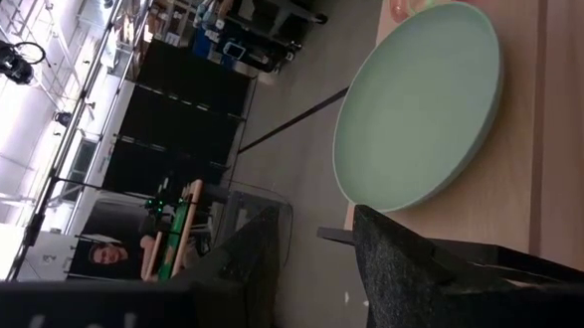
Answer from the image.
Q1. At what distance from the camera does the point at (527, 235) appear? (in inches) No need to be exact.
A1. 8 in

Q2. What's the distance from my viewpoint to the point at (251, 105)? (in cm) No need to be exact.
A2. 533 cm

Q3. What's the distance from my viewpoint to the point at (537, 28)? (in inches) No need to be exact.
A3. 9 in

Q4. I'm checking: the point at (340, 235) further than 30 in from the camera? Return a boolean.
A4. false

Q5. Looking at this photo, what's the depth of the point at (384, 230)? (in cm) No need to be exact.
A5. 8 cm

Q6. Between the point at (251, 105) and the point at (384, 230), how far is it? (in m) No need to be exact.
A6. 5.38 m

